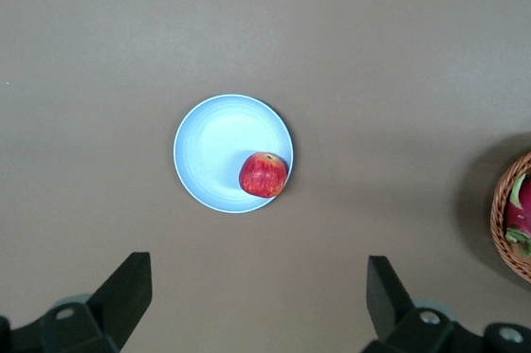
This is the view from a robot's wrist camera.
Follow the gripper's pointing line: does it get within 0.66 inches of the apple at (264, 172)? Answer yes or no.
no
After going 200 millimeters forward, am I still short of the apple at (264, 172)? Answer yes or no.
yes
